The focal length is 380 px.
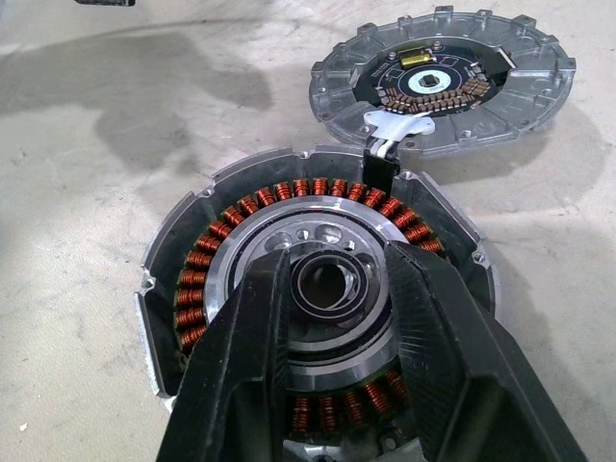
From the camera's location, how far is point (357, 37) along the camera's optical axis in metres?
0.169

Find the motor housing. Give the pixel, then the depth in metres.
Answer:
(242, 207), 0.126 metres

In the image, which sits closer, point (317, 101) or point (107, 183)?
point (317, 101)

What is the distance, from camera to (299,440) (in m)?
0.086

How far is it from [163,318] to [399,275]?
0.066 m

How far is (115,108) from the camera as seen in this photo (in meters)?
0.204

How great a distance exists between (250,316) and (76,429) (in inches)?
3.33

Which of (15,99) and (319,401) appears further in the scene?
(15,99)

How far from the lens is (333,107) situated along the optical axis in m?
0.142

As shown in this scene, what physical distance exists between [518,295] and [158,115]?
0.597ft

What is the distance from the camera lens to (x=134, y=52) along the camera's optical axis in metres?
0.237

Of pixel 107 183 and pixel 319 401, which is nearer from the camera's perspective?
pixel 319 401

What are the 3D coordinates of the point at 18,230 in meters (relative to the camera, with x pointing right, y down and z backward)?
(-0.122, -0.001, -0.161)

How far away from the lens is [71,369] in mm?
123

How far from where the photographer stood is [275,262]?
8.7 centimetres

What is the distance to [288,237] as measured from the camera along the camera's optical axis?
0.371 ft

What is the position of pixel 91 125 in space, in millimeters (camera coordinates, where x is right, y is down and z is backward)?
(-111, -56, -197)

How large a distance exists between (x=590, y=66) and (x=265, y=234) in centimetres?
18.7
